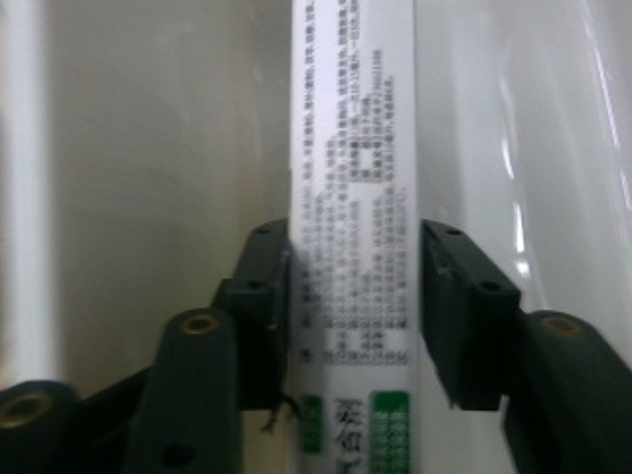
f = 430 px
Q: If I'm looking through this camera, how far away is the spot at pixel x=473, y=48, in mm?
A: 195 millimetres
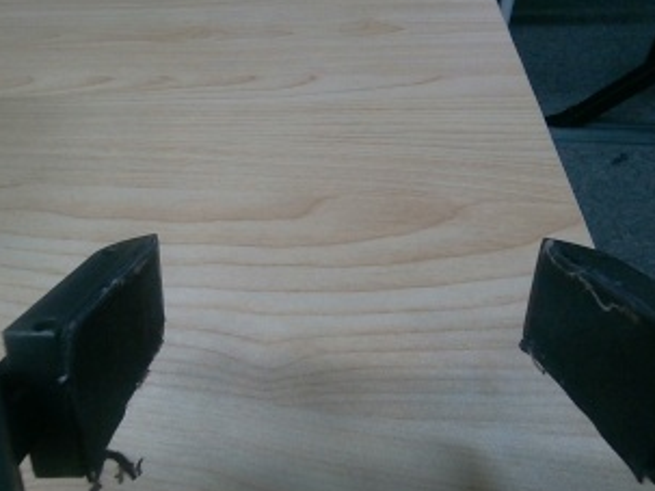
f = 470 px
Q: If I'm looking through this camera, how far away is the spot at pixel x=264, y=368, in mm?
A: 134 millimetres
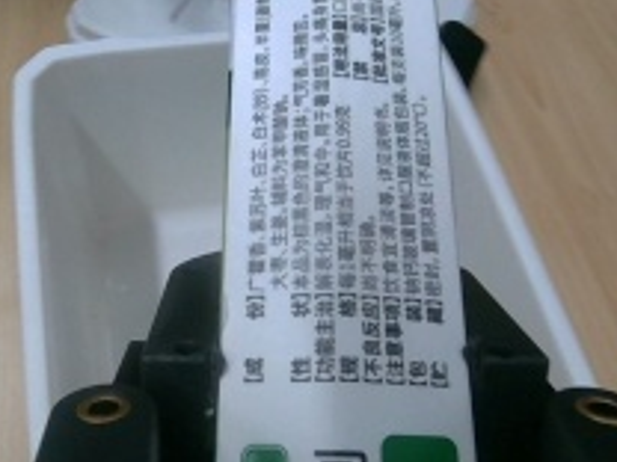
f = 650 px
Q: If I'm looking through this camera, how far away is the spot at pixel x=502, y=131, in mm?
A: 444 millimetres
